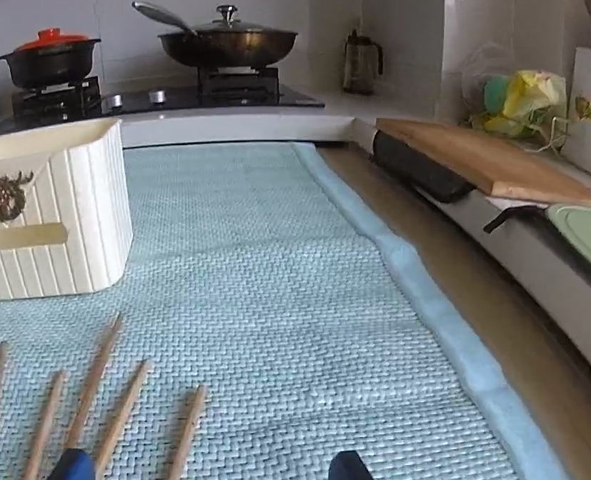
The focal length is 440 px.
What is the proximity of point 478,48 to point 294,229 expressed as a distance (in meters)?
0.712

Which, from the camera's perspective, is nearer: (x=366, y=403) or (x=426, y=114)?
(x=366, y=403)

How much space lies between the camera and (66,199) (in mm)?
292

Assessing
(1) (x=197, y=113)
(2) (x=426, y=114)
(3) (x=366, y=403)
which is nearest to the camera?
(3) (x=366, y=403)

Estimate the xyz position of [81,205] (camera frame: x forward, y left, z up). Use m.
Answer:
(0.298, 0.155, 0.031)

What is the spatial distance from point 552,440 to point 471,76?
0.780 metres

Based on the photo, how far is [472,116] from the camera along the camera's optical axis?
861 mm

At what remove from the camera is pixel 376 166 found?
0.721 meters

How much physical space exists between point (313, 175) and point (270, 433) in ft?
1.530

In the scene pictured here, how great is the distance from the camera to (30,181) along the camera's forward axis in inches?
10.95

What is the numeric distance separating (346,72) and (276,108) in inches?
20.14

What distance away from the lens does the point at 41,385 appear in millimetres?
231

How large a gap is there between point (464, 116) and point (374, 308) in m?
0.734

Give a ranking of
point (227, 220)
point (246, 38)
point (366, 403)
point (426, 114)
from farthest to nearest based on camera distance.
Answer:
point (426, 114), point (246, 38), point (227, 220), point (366, 403)

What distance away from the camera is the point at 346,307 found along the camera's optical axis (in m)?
0.340

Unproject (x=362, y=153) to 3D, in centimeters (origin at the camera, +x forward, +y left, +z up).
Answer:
(80.0, -12.6, 16.3)

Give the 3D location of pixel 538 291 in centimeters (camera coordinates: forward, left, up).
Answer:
(34.0, -21.3, -3.1)

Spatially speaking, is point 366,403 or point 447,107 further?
point 447,107

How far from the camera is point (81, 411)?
210 millimetres

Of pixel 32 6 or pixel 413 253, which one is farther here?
pixel 32 6

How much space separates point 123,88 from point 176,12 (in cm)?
28.4

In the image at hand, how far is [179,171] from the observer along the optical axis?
629mm

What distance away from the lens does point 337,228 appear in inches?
18.67
